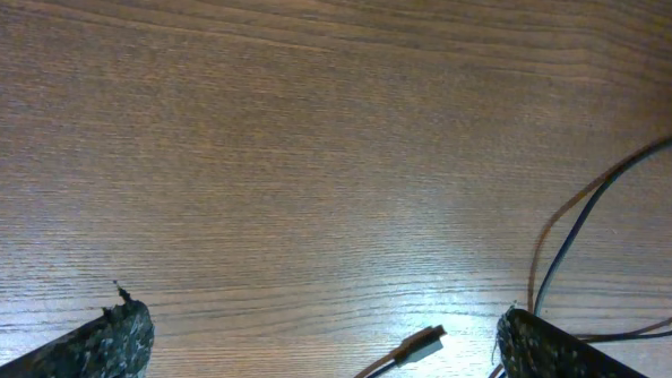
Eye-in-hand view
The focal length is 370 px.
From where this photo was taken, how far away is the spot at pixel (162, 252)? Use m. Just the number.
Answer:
0.200
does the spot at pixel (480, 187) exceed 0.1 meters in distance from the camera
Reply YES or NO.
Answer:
YES
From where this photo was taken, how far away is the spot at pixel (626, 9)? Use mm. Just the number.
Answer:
209
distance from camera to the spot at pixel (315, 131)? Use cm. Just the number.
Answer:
19.7
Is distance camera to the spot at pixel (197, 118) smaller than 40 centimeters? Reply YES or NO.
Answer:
YES
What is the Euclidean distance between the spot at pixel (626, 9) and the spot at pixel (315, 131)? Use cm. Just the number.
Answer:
19.1
